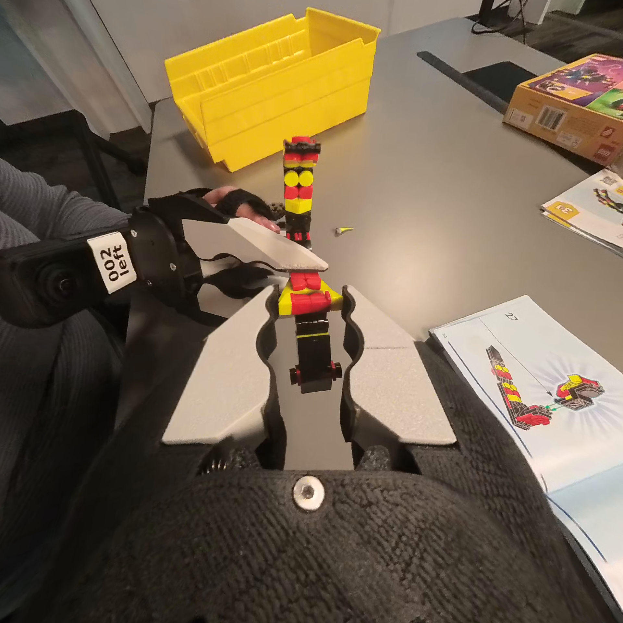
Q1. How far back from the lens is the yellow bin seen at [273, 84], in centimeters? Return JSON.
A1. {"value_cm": 35.3}

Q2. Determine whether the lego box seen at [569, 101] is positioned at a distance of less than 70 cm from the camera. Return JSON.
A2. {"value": true}

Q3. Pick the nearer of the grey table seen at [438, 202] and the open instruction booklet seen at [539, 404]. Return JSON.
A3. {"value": "open instruction booklet"}

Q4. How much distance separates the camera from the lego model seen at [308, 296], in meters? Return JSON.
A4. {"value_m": 0.131}

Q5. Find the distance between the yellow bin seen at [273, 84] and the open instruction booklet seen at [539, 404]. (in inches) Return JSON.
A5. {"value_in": 18.2}

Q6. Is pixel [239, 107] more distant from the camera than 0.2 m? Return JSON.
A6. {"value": true}

